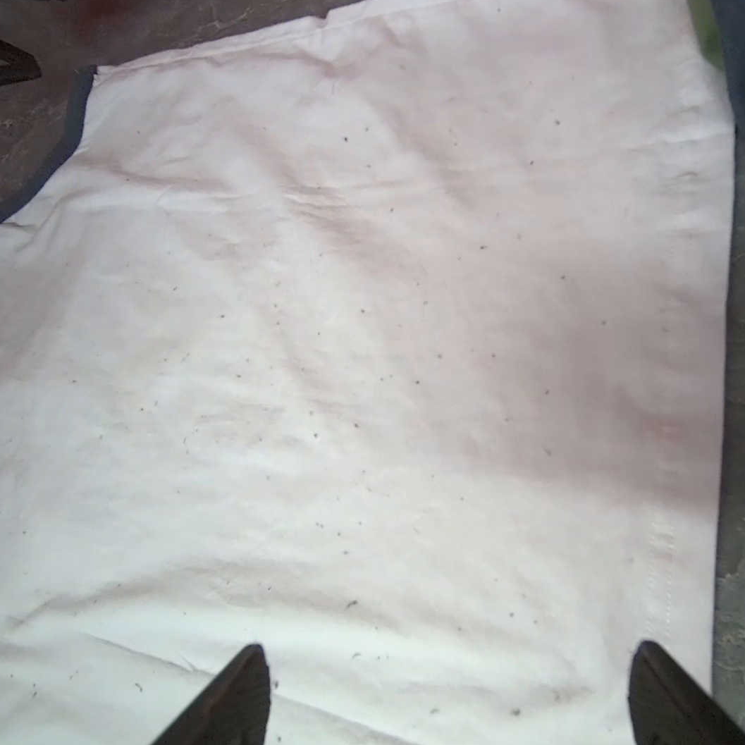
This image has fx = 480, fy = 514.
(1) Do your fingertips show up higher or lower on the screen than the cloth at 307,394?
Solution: lower
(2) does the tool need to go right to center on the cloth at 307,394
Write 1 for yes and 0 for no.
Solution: 0
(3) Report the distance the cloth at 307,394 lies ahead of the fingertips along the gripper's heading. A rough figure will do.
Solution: 18 centimetres
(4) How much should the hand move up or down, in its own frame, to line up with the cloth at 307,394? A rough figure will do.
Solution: down by 3 centimetres
